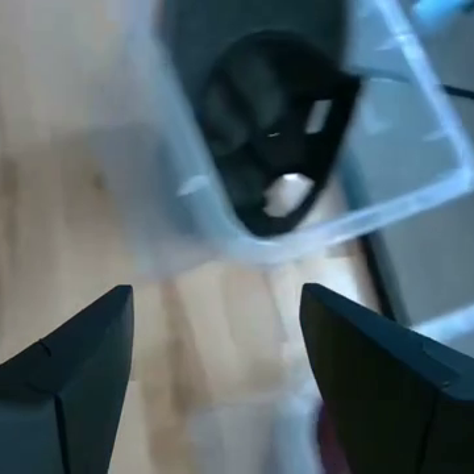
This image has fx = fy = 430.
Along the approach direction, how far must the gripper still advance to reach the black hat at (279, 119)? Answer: 9.9in along the approach axis.
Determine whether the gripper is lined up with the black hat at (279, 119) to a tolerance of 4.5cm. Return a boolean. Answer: false
